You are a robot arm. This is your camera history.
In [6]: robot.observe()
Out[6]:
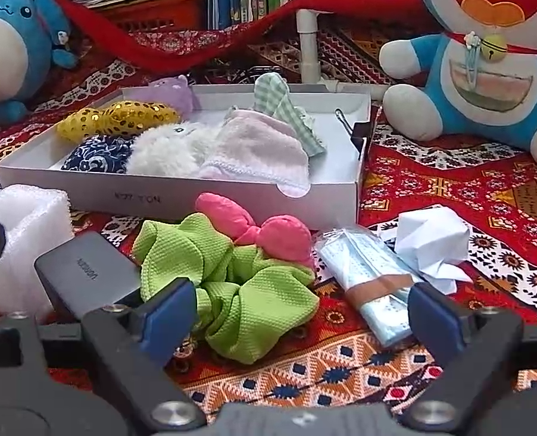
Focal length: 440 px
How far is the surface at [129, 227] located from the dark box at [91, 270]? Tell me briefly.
Best guess: 99 millimetres.

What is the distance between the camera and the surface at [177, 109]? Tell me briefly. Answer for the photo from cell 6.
Approximately 454 millimetres.

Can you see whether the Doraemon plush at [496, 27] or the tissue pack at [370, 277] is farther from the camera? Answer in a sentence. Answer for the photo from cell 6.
The Doraemon plush is the farther one.

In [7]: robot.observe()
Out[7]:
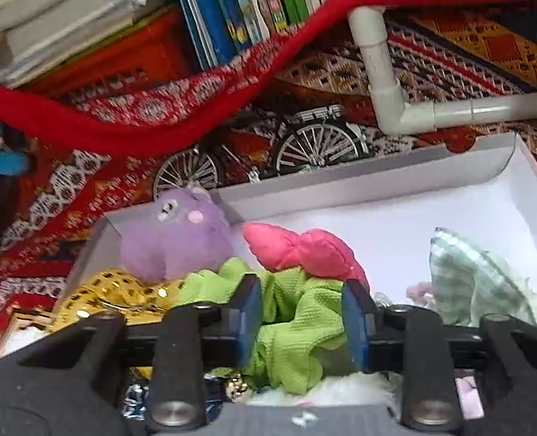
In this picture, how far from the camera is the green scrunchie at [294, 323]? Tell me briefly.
About 187 millimetres from the camera.

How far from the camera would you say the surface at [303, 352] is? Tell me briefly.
Approximately 174 millimetres.

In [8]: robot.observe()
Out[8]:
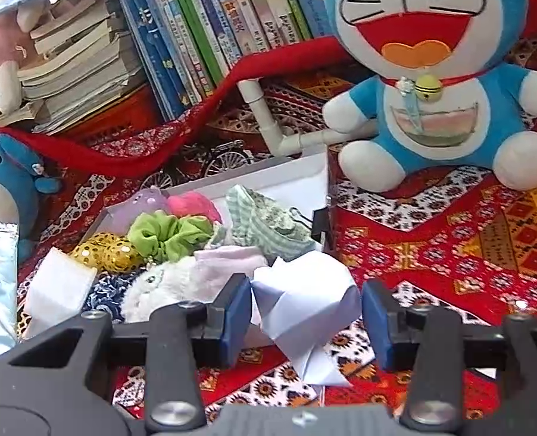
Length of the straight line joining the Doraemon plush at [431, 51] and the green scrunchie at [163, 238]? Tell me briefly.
Around 289 millimetres.

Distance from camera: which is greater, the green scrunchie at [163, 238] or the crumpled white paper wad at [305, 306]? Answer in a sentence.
The green scrunchie lies farther out.

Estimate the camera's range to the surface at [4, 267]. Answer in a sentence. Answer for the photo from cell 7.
The camera is 393 millimetres from the surface at [4, 267].

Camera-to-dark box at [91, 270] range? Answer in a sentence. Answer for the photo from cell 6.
It's about 204 millimetres away.

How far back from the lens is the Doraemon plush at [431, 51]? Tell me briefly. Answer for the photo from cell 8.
Around 307 millimetres.

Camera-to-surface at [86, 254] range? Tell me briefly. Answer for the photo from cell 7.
Maybe 301 millimetres.

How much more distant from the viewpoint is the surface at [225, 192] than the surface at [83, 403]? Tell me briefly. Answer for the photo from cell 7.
Just about 239 millimetres.

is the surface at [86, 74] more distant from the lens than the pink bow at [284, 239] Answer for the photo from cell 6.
yes

